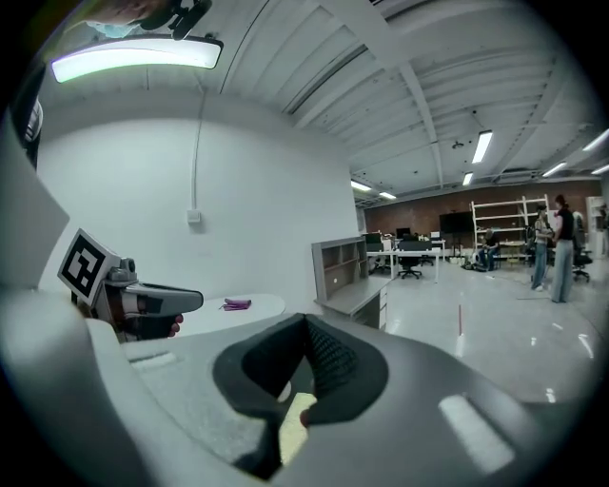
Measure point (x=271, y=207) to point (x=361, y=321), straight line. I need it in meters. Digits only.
1.67
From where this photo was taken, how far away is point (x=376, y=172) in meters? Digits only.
3.32
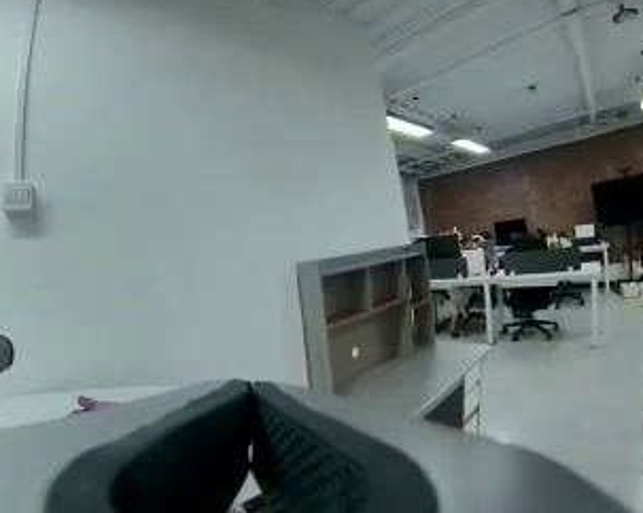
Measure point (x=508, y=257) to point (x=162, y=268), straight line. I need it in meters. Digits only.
3.84
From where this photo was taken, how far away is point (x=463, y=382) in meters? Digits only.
1.62
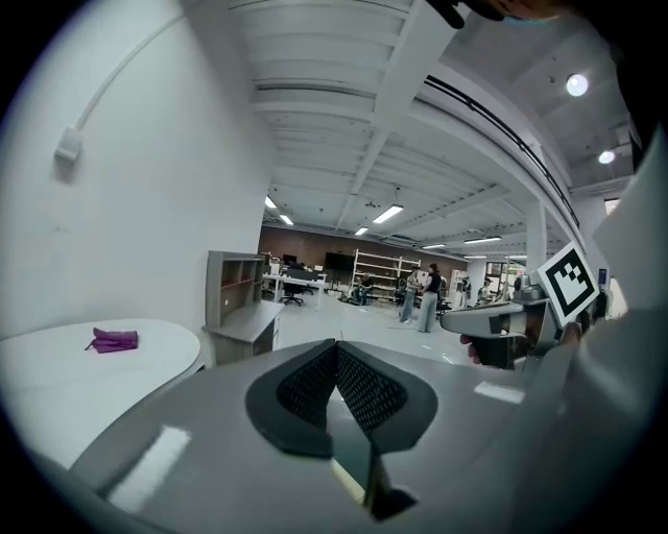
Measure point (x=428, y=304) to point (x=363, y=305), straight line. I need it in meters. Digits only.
2.44
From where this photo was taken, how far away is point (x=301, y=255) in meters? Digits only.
4.91
